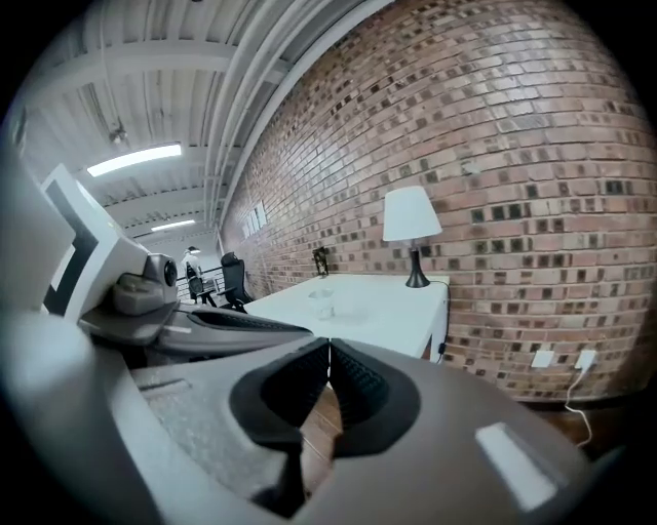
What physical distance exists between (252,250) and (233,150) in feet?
5.857

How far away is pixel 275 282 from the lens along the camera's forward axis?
2004 mm

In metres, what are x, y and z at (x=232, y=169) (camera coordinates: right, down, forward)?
(-1.883, -1.788, 2.494)

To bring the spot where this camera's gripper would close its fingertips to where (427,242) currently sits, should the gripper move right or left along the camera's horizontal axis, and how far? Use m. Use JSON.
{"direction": "right", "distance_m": 0.433}

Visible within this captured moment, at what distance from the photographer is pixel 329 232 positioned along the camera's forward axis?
3.387 ft

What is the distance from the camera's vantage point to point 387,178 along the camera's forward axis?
0.658 metres

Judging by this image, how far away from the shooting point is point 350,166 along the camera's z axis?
78.1 centimetres

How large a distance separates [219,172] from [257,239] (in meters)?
1.629

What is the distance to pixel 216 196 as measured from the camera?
3.178 m

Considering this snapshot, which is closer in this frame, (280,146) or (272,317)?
(272,317)

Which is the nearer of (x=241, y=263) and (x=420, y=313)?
(x=420, y=313)

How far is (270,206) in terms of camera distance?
1.605 metres

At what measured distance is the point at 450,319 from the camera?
1.905 feet

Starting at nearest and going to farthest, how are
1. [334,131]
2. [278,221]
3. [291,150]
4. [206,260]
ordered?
[334,131] < [291,150] < [278,221] < [206,260]

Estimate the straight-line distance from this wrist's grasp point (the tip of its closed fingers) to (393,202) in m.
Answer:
0.516

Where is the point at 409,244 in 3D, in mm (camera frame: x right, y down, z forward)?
(369, -75, 665)

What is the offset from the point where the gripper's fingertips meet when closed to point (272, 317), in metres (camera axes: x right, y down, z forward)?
(-0.215, 0.171, 0.467)

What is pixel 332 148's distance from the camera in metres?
0.832

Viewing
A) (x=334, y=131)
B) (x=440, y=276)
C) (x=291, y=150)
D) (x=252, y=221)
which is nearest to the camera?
(x=440, y=276)

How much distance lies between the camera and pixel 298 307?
2.068 feet

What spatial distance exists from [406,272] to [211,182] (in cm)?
384.8

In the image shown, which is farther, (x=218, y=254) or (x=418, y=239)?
(x=218, y=254)

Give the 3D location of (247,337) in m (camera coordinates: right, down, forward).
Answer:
(-0.045, 0.043, 0.076)

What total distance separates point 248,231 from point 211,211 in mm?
2572

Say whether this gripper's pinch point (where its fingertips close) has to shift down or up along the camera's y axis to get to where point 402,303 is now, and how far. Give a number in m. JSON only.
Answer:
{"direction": "down", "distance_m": 0.085}

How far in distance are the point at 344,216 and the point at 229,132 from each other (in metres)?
2.102

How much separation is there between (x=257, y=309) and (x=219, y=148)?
2.631 m
